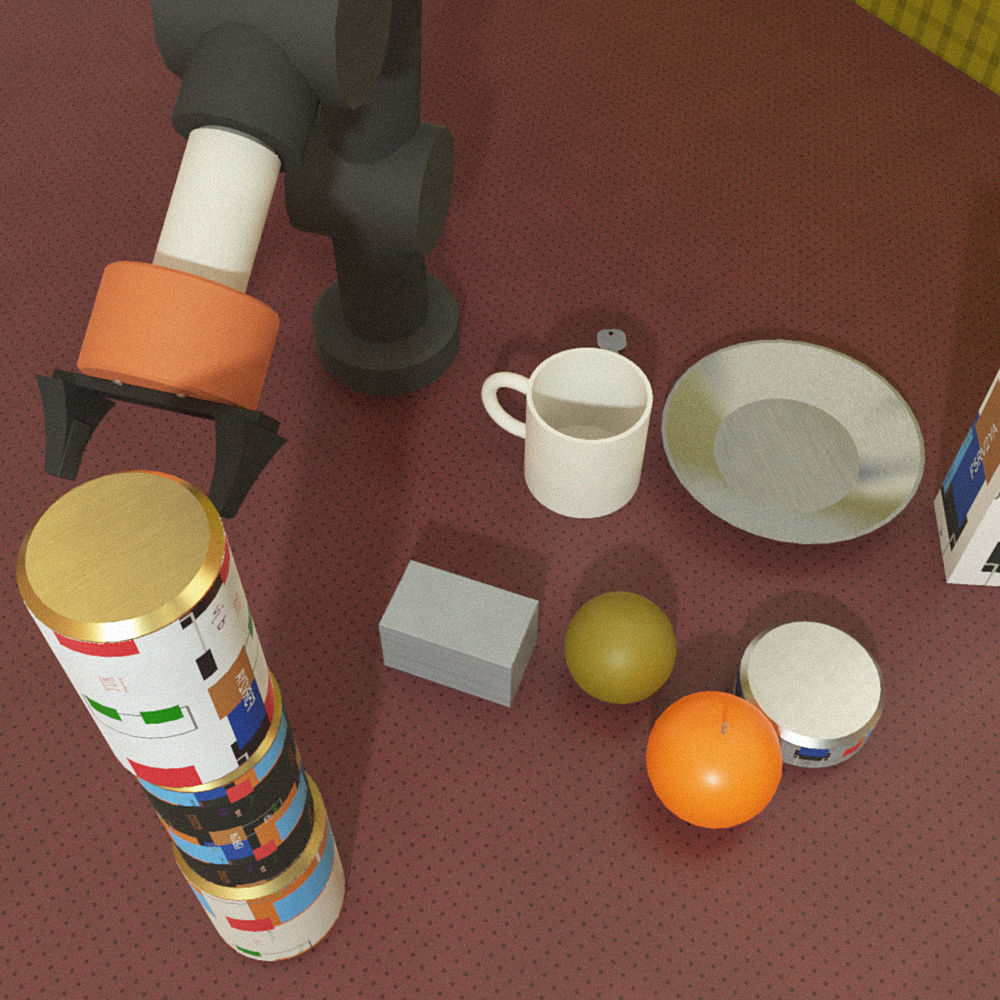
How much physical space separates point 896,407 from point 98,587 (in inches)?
24.85

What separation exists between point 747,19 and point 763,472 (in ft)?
1.783

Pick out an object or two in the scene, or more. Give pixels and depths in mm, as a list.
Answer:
- block (459, 632): 723 mm
- mug (585, 411): 863 mm

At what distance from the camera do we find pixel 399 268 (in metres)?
0.827

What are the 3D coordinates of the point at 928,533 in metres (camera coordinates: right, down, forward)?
(0.287, 0.022, 0.828)

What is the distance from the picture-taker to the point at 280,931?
623mm

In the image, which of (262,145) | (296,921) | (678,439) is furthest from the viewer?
(678,439)

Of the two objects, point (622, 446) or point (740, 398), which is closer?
point (622, 446)

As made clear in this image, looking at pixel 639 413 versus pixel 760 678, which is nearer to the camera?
pixel 760 678

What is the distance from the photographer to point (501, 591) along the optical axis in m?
0.740

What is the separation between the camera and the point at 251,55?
55.0cm

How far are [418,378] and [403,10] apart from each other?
0.869 feet

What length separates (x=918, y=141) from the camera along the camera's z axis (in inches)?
42.00

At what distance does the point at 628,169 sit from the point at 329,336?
325 millimetres

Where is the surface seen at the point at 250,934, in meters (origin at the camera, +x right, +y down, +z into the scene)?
(-0.125, 0.219, 0.621)

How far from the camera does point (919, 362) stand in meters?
0.917

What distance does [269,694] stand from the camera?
18.89 inches

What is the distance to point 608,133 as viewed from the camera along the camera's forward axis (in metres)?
1.071
